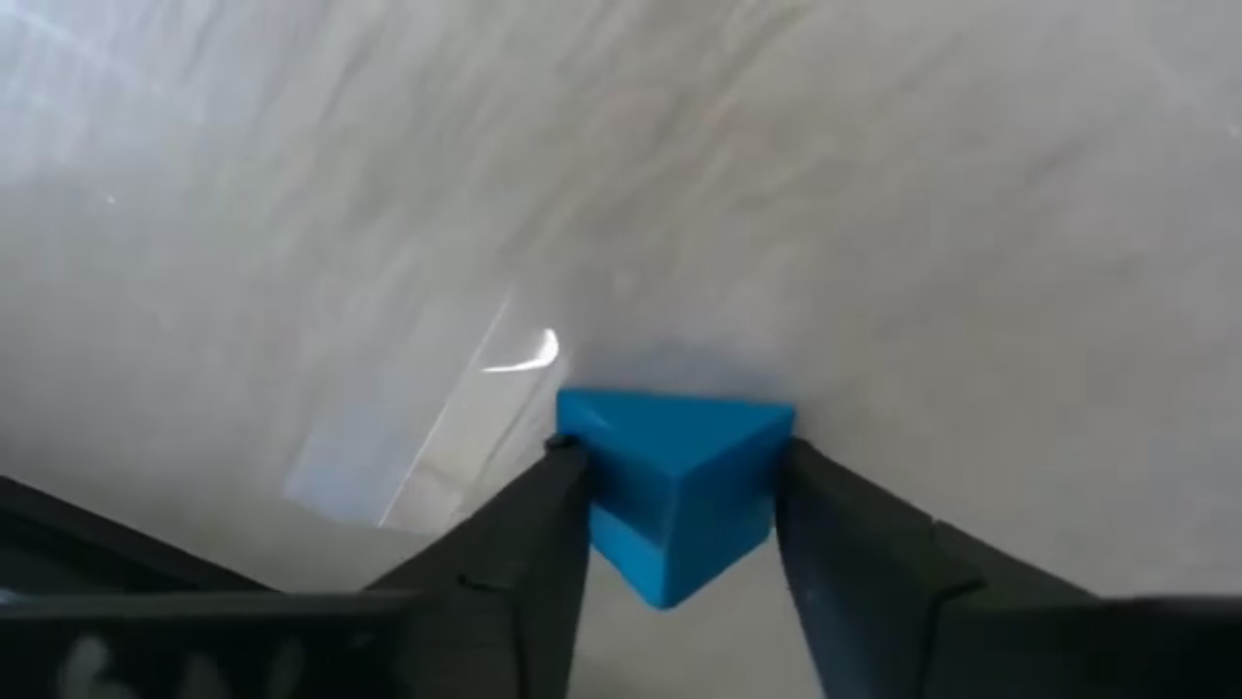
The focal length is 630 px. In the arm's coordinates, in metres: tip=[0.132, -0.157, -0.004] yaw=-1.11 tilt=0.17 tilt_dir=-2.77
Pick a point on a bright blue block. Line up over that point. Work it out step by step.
Bright blue block: at (687, 453)
Spot straight below the gripper: (684, 465)
Gap right in the picture ≈ 0.000 m
Gap up in the picture ≈ 0.010 m
Picture right, in the arm's axes = (cos(yaw), sin(yaw)) = (cos(-1.11), sin(-1.11)) = (0.445, -0.896)
Picture up, in the arm's axes = (-sin(yaw), cos(yaw)) = (0.896, 0.445)
Move = gap right × picture right + gap up × picture up = 0.000 × (0.445, -0.896) + 0.010 × (0.896, 0.445) = (0.009, 0.004) m
New position = tip + move = (0.132, -0.157) + (0.009, 0.004) = (0.141, -0.153) m
Distance to move = √(0.009² + 0.004²) = 0.010 m
Lined up already (within 0.02 m)? 0.010 < 0.02, so yes
